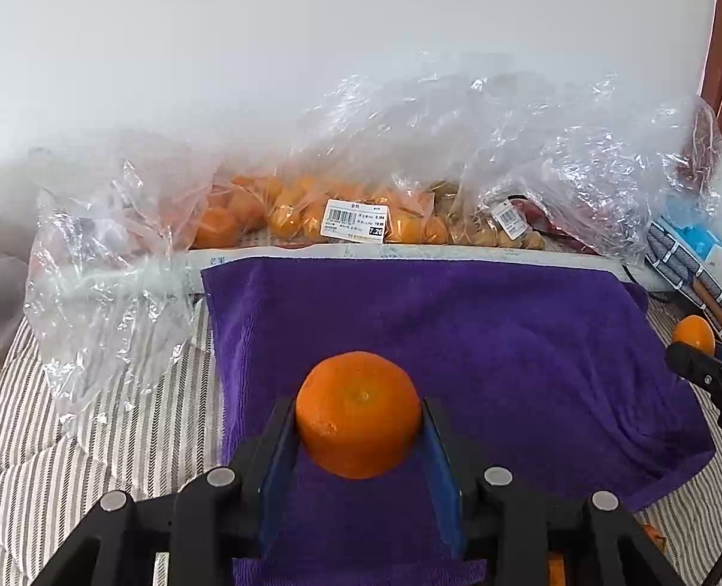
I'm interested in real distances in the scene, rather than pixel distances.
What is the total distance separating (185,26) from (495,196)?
35.4 cm

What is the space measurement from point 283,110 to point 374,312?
0.222 meters

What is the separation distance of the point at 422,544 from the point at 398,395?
0.109m

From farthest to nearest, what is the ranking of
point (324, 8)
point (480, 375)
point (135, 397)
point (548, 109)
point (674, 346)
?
point (548, 109), point (324, 8), point (480, 375), point (135, 397), point (674, 346)

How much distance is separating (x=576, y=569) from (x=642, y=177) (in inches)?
14.98

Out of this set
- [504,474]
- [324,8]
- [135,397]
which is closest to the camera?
[504,474]

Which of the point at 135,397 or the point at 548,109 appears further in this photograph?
the point at 548,109

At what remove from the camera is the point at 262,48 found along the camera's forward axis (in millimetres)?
290

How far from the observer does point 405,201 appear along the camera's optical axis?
339mm

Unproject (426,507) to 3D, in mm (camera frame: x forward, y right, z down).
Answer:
(171, 36, 115)

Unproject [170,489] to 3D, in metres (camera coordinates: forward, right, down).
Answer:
(0.164, -0.107, 0.108)

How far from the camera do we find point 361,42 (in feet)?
0.997

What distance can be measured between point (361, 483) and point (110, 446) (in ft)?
0.512

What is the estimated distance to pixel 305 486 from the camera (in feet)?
0.538

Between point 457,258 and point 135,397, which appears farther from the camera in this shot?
point 457,258

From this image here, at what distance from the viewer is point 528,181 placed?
33.6cm

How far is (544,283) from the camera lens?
29.3 cm

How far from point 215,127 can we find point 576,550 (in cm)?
40.1

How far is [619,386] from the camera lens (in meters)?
0.236

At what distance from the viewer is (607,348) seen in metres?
0.268

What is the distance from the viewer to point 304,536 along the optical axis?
0.451 ft

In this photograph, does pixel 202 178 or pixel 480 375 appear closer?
pixel 480 375

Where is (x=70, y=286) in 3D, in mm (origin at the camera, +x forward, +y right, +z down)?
(189, -193, -7)
